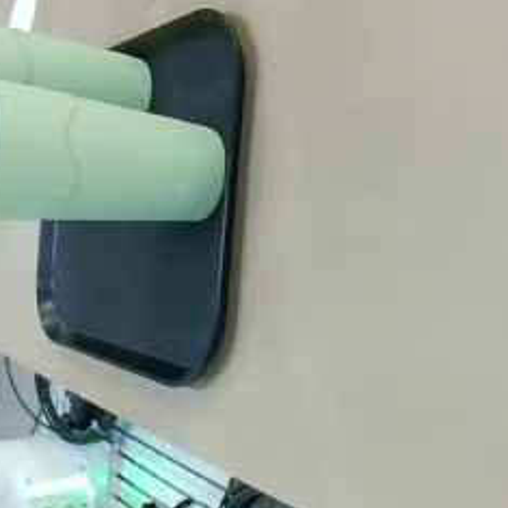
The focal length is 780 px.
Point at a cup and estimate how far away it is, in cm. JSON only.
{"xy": [46, 154], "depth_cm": 42.1}
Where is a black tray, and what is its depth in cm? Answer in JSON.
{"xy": [132, 295], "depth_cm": 61.4}
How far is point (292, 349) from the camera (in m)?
0.453
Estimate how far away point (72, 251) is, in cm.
71.6
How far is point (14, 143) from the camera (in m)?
0.406
